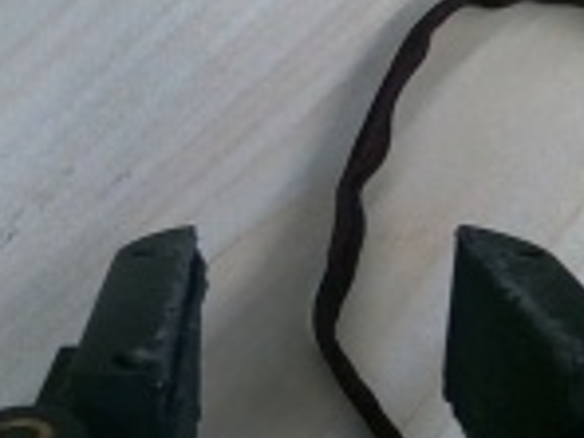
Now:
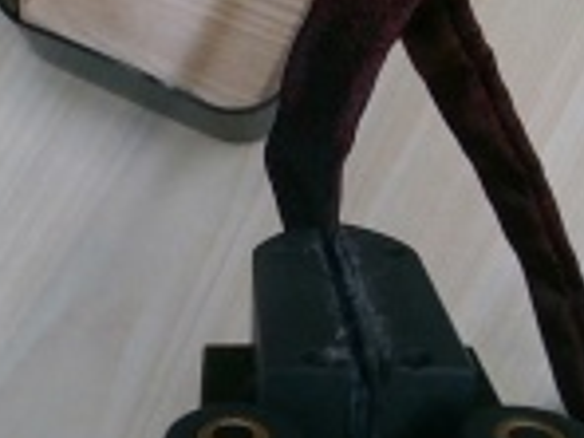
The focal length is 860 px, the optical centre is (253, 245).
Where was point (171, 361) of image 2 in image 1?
hidden
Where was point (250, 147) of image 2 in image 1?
out of view
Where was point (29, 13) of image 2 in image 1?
out of view
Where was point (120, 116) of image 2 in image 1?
out of view
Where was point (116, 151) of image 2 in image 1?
out of view
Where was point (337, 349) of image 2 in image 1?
on the gripper
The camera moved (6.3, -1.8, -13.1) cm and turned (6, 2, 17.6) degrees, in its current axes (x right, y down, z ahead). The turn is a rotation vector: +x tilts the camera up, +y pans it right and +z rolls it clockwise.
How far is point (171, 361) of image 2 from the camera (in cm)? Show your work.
In image 1: hidden, so can't triangulate
Depth by eye ~ 26.0 cm
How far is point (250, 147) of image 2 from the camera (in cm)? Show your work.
In image 1: out of view, so can't triangulate
Depth by eye ~ 27.3 cm
